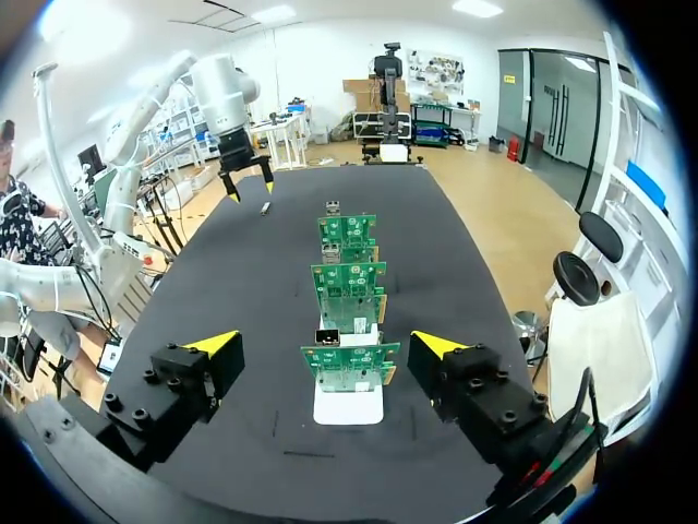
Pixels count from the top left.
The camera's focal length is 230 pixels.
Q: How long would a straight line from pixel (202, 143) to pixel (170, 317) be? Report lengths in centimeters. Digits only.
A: 486.3
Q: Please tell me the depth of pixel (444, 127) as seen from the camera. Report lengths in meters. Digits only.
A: 3.135
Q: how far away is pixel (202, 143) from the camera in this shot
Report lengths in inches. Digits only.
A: 149.2
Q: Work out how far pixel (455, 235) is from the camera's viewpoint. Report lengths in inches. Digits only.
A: 17.3
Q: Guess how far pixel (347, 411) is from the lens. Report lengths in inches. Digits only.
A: 8.5
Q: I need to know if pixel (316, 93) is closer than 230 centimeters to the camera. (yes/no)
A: No
